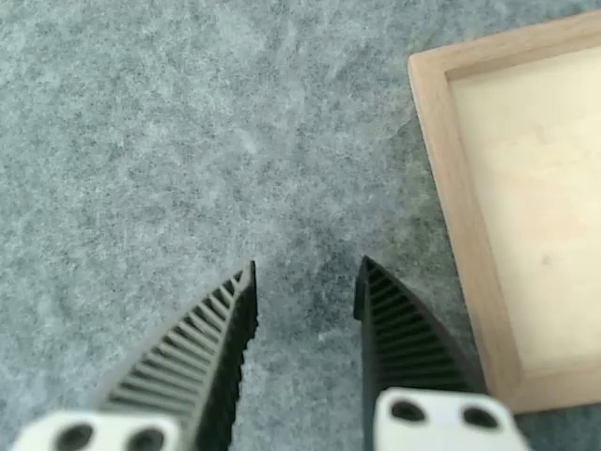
Question: The point at (577, 182) is how far from the camera? Measure in centimetres.
Answer: Approximately 15.0 centimeters.

Question: Distance between the point at (280, 74) and the point at (295, 97) please
Measure in centimetres.
Answer: Approximately 1.2 centimeters.

Question: depth of the point at (574, 161)
Measure in centimetres.
Answer: Approximately 15.1 centimeters.

Question: What's the depth of the point at (280, 74) in this frame? Measure in centimetres.
Answer: Approximately 17.8 centimeters.

